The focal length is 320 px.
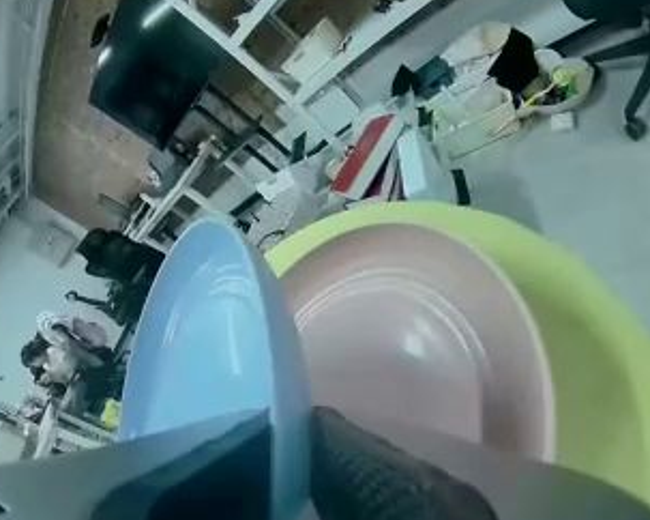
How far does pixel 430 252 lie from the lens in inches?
7.09

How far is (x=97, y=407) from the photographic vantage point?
2.73 m

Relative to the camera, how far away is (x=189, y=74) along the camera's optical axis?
5.468 ft

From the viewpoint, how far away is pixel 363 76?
1.92 meters

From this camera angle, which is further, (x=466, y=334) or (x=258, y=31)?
(x=258, y=31)

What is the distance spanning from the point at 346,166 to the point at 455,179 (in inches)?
13.29

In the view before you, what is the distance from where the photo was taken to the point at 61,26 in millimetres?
1785

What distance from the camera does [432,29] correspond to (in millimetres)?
1578

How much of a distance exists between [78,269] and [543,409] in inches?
223.96

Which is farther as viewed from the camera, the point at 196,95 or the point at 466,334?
the point at 196,95

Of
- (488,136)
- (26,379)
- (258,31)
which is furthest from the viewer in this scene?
(26,379)

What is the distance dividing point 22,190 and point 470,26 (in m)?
5.68

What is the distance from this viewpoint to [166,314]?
0.21 metres

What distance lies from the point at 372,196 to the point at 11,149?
187.20 inches

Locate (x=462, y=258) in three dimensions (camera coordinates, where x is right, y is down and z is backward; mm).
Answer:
(70, 0, -158)

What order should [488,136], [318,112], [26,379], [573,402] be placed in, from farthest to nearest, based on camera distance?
1. [26,379]
2. [318,112]
3. [488,136]
4. [573,402]

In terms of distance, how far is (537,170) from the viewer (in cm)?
99.6

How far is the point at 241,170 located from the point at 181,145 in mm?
585

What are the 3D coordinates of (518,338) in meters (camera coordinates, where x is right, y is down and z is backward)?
(0.081, 0.033, -0.123)

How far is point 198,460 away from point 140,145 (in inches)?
135.29

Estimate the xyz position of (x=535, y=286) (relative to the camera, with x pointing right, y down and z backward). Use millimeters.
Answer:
(111, 15, -156)

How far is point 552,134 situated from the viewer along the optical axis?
1003mm

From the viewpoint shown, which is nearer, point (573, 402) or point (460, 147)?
point (573, 402)
